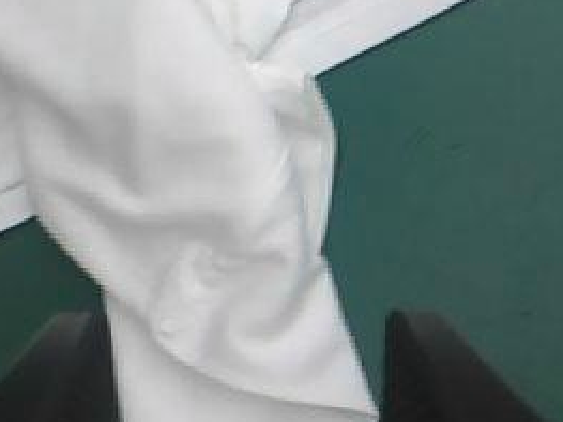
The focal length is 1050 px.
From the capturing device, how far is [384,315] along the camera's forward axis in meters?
0.350

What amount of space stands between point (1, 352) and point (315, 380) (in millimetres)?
116

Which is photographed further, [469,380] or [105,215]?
[105,215]

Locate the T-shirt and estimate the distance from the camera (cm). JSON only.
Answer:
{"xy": [99, 11], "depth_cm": 39.8}

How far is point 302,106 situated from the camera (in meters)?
0.366

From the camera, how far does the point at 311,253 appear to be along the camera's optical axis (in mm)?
356

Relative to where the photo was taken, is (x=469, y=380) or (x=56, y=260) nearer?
(x=469, y=380)

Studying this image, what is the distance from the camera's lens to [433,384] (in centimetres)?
10.1

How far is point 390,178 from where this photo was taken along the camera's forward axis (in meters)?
0.361

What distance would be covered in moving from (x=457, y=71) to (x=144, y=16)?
4.67 inches

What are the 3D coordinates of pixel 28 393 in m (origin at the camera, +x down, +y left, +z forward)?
(0.017, 0.023, 0.099)

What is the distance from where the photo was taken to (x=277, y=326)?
1.135 ft

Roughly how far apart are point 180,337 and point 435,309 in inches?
3.25

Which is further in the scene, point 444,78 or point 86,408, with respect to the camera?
point 444,78

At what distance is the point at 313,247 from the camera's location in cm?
35.8

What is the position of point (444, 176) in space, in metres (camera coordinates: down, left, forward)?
(-0.012, -0.054, 0.357)

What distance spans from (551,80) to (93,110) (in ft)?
0.534

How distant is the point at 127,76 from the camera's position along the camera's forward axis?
387 mm
